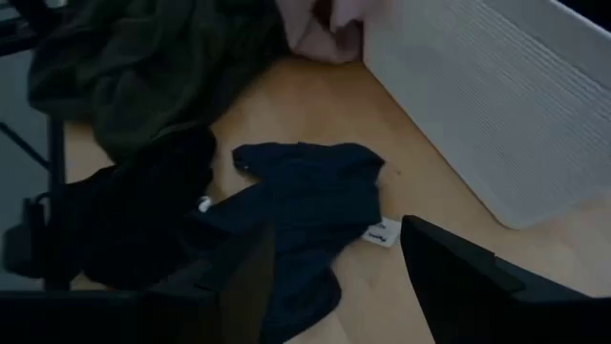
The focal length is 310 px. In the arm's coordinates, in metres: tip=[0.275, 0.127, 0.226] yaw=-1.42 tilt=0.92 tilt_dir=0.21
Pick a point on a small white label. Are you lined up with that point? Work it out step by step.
Small white label: pixel (383, 233)
Going straight down, the gripper lands at: (335, 317)
Error right in the image: about 0.056 m
Error up in the image: about 0.085 m
Image right, in the arm's axes = (cos(yaw), sin(yaw)) = (cos(-1.42), sin(-1.42)) = (0.150, -0.989)
Image up, in the arm's axes = (-sin(yaw), cos(yaw)) = (0.989, 0.150)
Move = error right * image right + error up * image up = 0.056 * (0.150, -0.989) + 0.085 * (0.989, 0.150) = (0.092, -0.043) m
New position = tip + move = (0.275, 0.127) + (0.092, -0.043) = (0.367, 0.084) m
Length of the move = sqrt(0.092^2 + (-0.043)^2) = 0.102 m
Lined up (within 0.02 m)? 0.102 >= 0.02, so no
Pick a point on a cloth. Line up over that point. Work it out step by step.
Cloth: pixel (145, 63)
Going straight down, the gripper lands at: (335, 317)
Error right in the image: about -0.226 m
Error up in the image: about 0.276 m
Image right, in the arm's axes = (cos(yaw), sin(yaw)) = (cos(-1.42), sin(-1.42)) = (0.150, -0.989)
Image up, in the arm's axes = (-sin(yaw), cos(yaw)) = (0.989, 0.150)
Move = error right * image right + error up * image up = -0.226 * (0.150, -0.989) + 0.276 * (0.989, 0.150) = (0.239, 0.265) m
New position = tip + move = (0.275, 0.127) + (0.239, 0.265) = (0.514, 0.392) m
Length of the move = sqrt(0.239^2 + 0.265^2) = 0.357 m
Lined up to begin with (within 0.02 m)? 0.357 >= 0.02, so no
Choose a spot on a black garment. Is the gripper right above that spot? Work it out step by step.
Black garment: pixel (315, 194)
Going straight down, the gripper lands at: (335, 317)
Error right in the image: about -0.016 m
Error up in the image: about 0.102 m
Image right, in the arm's axes = (cos(yaw), sin(yaw)) = (cos(-1.42), sin(-1.42)) = (0.150, -0.989)
Image up, in the arm's axes = (-sin(yaw), cos(yaw)) = (0.989, 0.150)
Move = error right * image right + error up * image up = -0.016 * (0.150, -0.989) + 0.102 * (0.989, 0.150) = (0.098, 0.031) m
New position = tip + move = (0.275, 0.127) + (0.098, 0.031) = (0.373, 0.158) m
Length of the move = sqrt(0.098^2 + 0.031^2) = 0.103 m
Lined up (within 0.02 m)? 0.103 >= 0.02, so no
